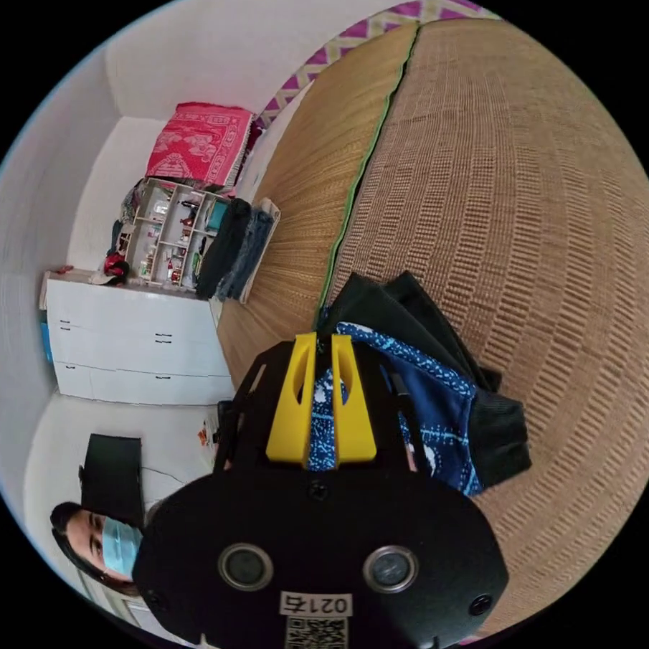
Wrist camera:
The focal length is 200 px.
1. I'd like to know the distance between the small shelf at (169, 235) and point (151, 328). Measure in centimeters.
149.2 cm.
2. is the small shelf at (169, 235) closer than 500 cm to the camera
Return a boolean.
True
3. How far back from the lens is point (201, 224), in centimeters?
264.7 cm.
